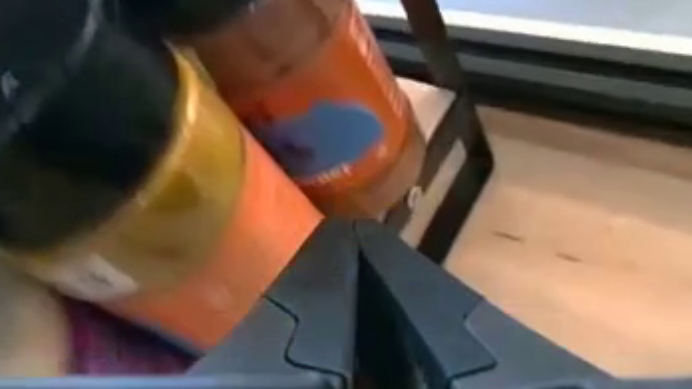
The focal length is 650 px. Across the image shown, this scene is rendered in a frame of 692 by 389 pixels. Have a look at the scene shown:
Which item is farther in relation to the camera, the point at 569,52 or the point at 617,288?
the point at 569,52

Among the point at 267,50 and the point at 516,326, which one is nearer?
the point at 516,326

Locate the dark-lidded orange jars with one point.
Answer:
(241,72)

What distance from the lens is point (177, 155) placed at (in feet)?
0.341

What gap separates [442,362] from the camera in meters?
0.064

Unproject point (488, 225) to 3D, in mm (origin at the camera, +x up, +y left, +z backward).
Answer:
(-10, -47, -222)

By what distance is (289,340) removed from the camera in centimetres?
6.6

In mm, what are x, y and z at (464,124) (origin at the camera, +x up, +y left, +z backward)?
(23, -38, -213)

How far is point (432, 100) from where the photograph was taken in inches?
8.03

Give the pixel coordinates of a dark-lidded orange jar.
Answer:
(241, 241)

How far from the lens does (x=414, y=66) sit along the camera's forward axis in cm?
25.0

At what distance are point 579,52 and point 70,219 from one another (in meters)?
0.178

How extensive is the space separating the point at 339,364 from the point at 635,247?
0.163 meters

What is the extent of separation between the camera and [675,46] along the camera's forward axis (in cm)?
21.2

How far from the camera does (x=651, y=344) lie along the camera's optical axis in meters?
0.188

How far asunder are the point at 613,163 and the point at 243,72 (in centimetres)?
13.8

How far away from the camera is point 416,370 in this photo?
0.235 feet

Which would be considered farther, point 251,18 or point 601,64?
point 601,64

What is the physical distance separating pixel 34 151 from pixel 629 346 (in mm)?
166
